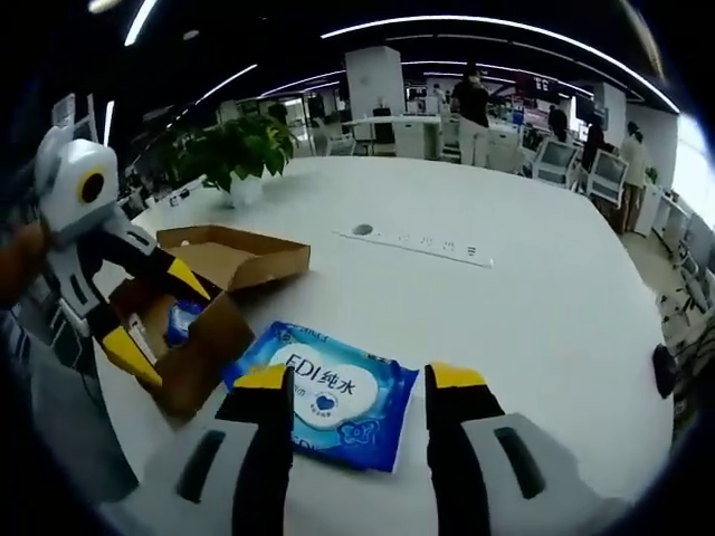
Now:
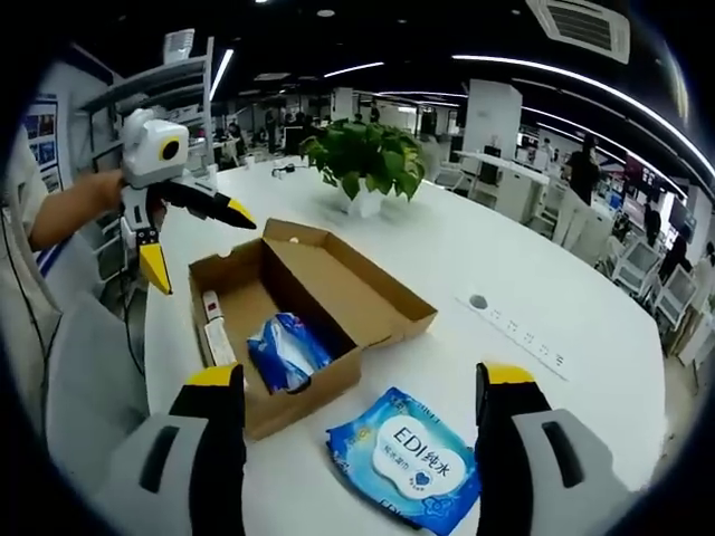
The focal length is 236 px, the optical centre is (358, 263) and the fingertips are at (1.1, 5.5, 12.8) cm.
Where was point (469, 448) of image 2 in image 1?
[373, 356]
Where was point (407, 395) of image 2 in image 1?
[288, 324]
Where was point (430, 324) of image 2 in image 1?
[309, 261]
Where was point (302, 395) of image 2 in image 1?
[192, 352]
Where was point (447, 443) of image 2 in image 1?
[344, 359]
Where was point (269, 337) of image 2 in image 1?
[173, 322]
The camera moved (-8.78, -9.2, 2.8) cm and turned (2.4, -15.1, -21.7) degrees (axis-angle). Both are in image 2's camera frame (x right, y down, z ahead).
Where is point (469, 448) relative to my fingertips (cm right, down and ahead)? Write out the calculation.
In image 1: (373, 356)
Lens distortion: too large to triangulate
Estimated depth ~ 17.2 cm
Right of the camera ~ 11.9 cm
Down from the camera ~ 19.7 cm
Offset = (right, down, depth) - fingertips = (11.9, 19.7, 17.2) - (1.1, 5.5, 12.8) = (10.8, 14.2, 4.4) cm
Between the fingers? no
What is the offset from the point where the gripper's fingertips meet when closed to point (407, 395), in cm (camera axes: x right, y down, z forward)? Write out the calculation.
In image 1: (288, 324)
Lens distortion: too large to triangulate
Estimated depth ~ 23.0 cm
Right of the camera ~ 5.4 cm
Down from the camera ~ 14.8 cm
Offset = (right, down, depth) - fingertips = (5.4, 14.8, 23.0) - (1.1, 5.5, 12.8) = (4.3, 9.3, 10.2) cm
Between the fingers? no
